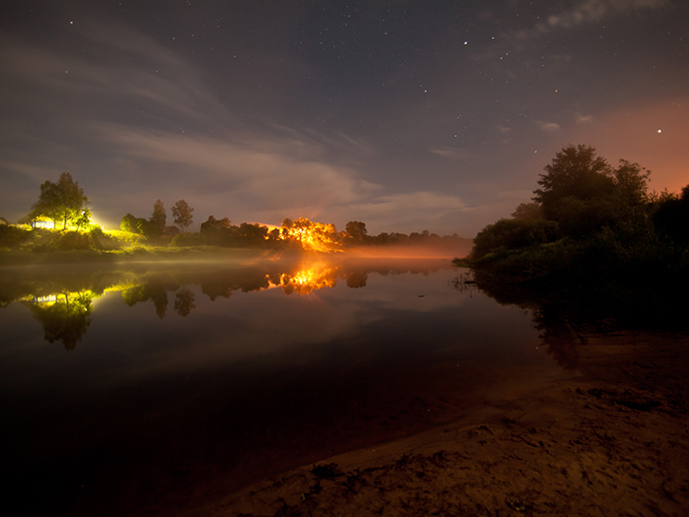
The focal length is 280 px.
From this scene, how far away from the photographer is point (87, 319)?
9630mm

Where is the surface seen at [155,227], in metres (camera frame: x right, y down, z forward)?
(-47.09, -7.42, 69.56)

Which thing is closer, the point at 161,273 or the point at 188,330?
the point at 188,330

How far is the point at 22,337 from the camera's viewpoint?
25.2 feet

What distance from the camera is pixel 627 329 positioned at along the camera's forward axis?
720cm

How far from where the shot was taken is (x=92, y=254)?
4220 centimetres

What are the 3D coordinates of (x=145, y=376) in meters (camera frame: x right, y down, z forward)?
(-3.99, 2.39, 5.60)

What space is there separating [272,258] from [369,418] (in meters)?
60.1

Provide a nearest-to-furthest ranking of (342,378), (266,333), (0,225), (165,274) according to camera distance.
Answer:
(342,378), (266,333), (165,274), (0,225)

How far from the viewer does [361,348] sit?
717cm

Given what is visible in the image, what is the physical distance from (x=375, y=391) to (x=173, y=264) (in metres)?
46.6

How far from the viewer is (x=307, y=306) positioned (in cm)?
1242

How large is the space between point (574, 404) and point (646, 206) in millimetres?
30902

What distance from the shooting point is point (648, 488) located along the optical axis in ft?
7.78

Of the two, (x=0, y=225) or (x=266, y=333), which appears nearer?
(x=266, y=333)

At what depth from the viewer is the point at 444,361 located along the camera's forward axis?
244 inches

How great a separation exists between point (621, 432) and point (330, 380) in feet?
13.5

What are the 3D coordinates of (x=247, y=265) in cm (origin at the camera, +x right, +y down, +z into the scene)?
(-1443, 121, 4149)

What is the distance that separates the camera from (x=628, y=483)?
2447 mm

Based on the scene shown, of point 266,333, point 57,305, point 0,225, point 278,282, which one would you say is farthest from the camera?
point 0,225

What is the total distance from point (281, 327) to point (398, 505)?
23.8 feet

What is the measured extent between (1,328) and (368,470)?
39.2ft

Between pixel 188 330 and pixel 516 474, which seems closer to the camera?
pixel 516 474
